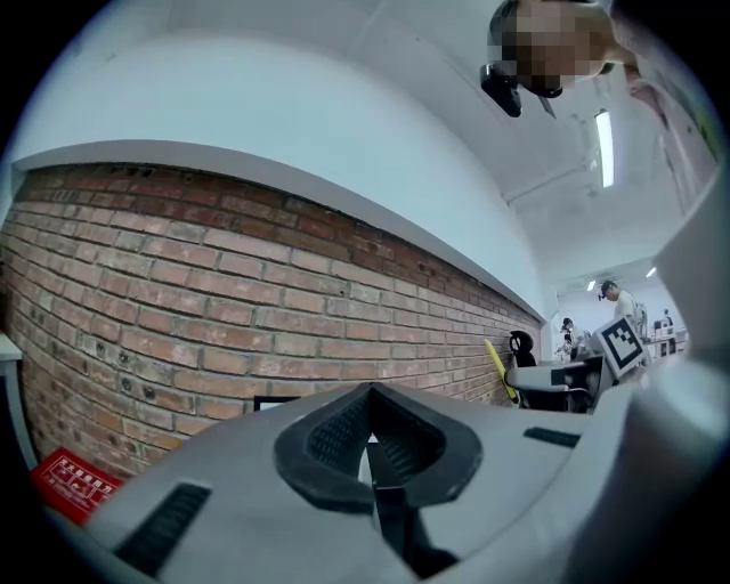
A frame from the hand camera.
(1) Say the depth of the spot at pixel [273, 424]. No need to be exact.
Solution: 2 inches.
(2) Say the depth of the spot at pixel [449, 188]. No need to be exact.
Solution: 30 inches.
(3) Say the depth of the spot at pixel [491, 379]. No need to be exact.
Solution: 35 inches.
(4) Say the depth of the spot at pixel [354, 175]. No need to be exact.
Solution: 17 inches.
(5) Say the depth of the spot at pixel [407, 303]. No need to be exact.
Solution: 25 inches.
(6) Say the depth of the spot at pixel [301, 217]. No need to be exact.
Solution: 19 inches.
